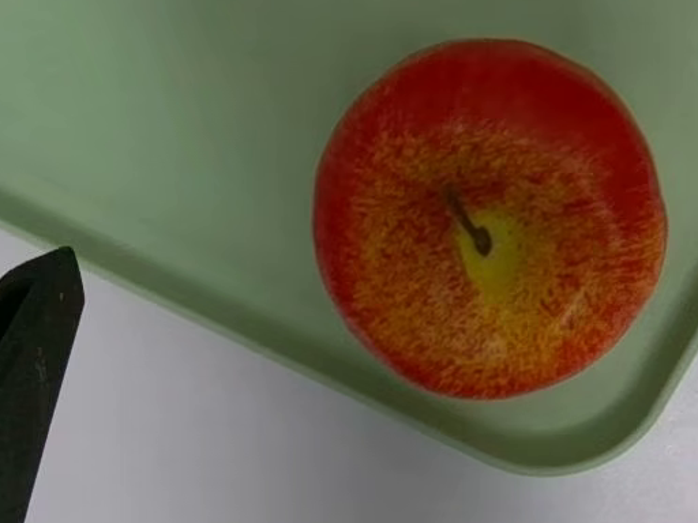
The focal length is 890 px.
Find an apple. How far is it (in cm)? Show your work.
Pixel: (486, 187)
Edge pixels: (429, 47), (542, 386)
Size in pixels = sqrt((542 - 429)^2 + (386 - 47)^2) = 357 px
Actual size: about 7.3 cm
Distance = focal length * actual size / size in pixels = 890 * 7.3 / 357 = 18.2 cm
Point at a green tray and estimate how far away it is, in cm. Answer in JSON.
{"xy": [79, 12], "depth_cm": 24.9}
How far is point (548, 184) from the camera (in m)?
0.170
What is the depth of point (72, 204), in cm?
26.2
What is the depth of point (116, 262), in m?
0.264
